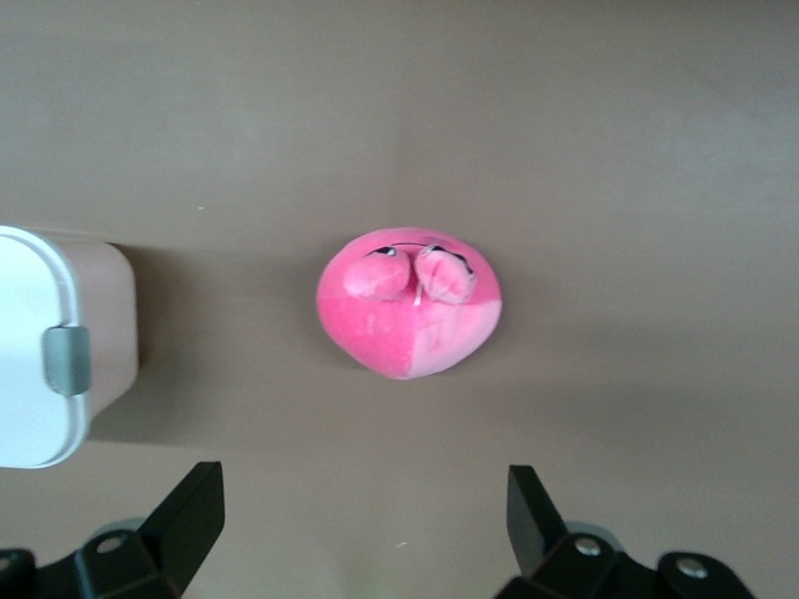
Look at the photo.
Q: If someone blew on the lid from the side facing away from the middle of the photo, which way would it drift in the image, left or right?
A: Right.
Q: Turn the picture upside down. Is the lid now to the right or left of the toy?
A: Right.
